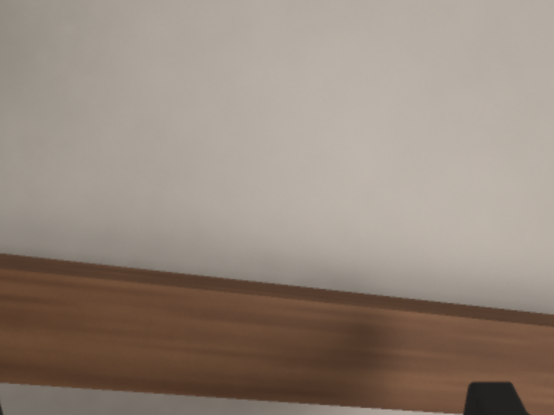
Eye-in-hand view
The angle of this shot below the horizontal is 76 degrees.
